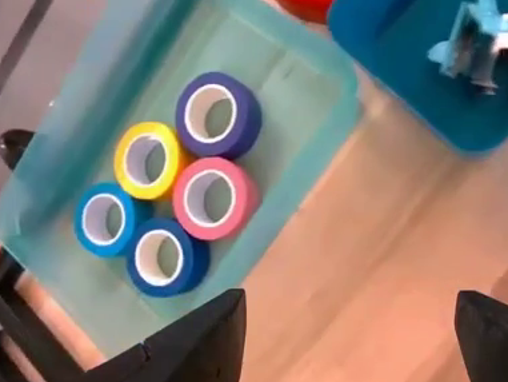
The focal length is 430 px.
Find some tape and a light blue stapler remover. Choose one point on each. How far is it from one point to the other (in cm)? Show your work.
Tape: at (180, 187), depth ≈ 32.6 cm
Light blue stapler remover: at (491, 40), depth ≈ 25.2 cm
Gap in the image plane ≈ 21.9 cm
Depth gap = 32.6 − 25.2 = 7.4 cm
Straight-line distance = √(gap in the image plane² + depth gap²) = √(21.9² + 7.4²) = 23.1 cm
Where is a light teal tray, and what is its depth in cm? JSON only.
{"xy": [46, 174], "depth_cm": 34.4}
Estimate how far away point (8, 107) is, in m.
1.575
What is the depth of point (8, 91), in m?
1.573
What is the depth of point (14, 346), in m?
0.397
